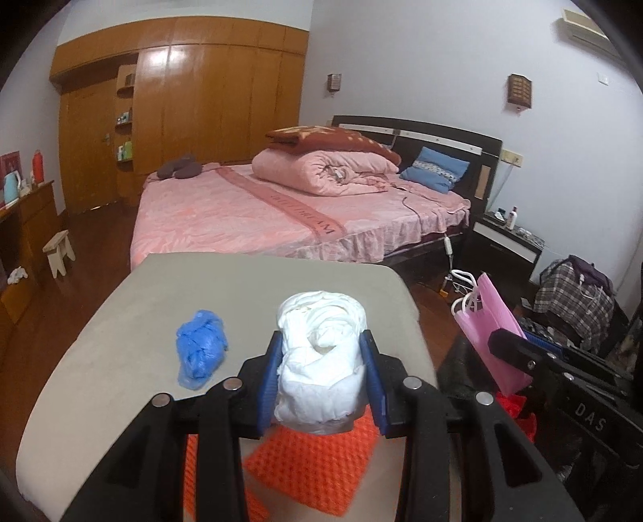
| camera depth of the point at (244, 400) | 7.1 centimeters |
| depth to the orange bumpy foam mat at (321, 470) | 16.8 centimeters |
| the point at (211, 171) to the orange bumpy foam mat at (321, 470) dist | 195.3 centimeters |
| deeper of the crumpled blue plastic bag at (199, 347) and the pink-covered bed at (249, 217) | The pink-covered bed |
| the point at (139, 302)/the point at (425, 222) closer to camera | The point at (139, 302) |
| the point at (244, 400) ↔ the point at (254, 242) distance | 68.0 centimeters |
